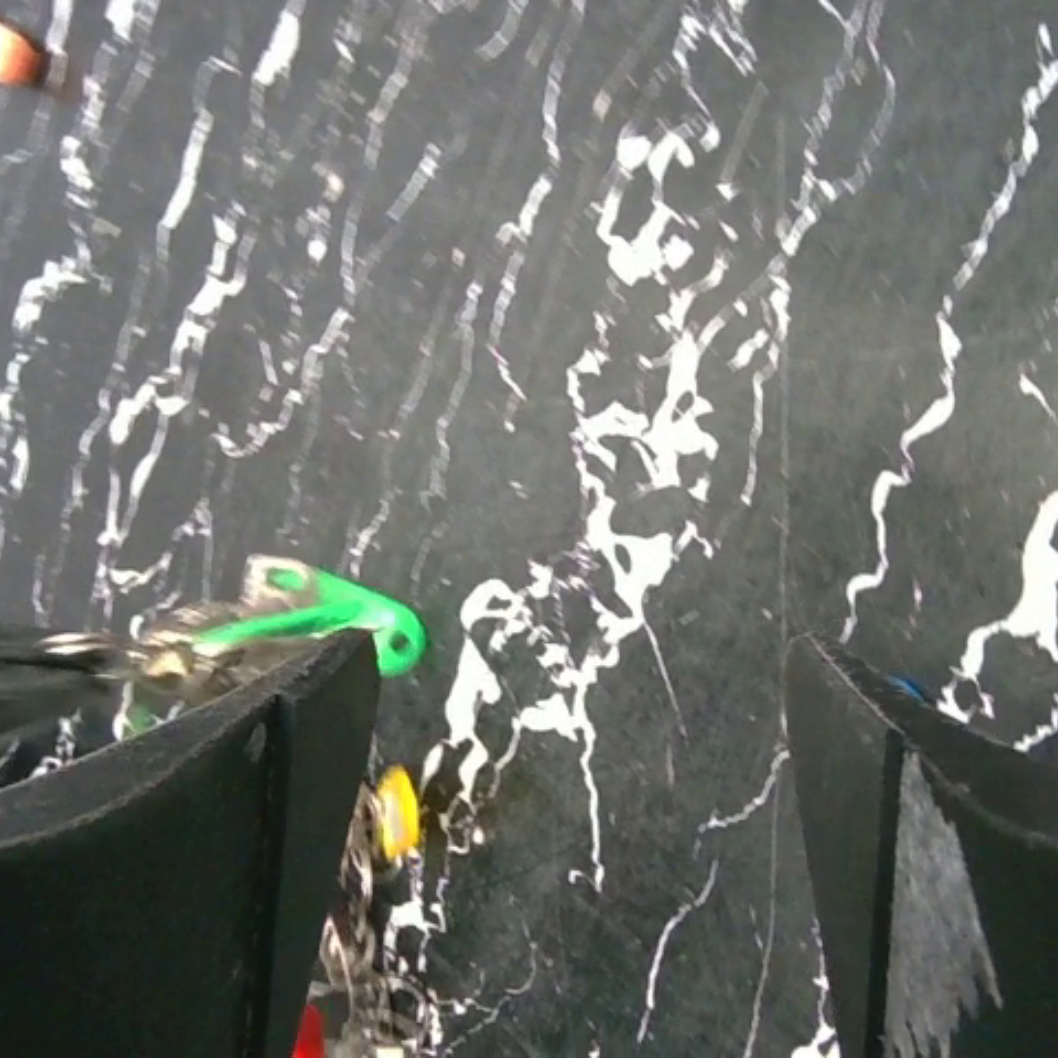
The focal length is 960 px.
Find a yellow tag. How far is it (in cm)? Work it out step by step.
Pixel: (400, 816)
Edge pixels: (396, 765), (401, 858)
Span in the image = √((401 − 396)² + (858 − 765)²) = 93 px
Physical span ≈ 2.8 cm
Depth = focal length × physical span / span in the image = 960 × 2.8 / 93 = 28.9 cm
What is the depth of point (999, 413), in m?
0.206
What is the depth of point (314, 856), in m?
0.116
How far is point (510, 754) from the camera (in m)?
0.275
